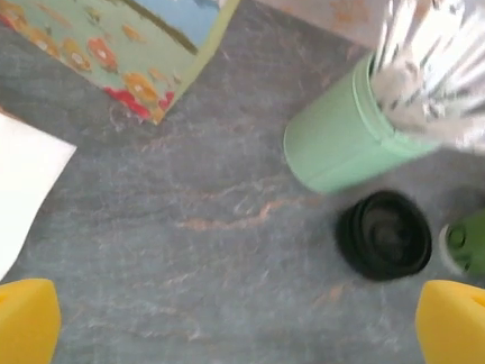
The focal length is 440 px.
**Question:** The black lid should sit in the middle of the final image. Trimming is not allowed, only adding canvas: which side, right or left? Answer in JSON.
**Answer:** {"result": "right"}

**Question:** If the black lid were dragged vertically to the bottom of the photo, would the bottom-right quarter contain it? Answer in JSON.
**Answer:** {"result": "yes"}

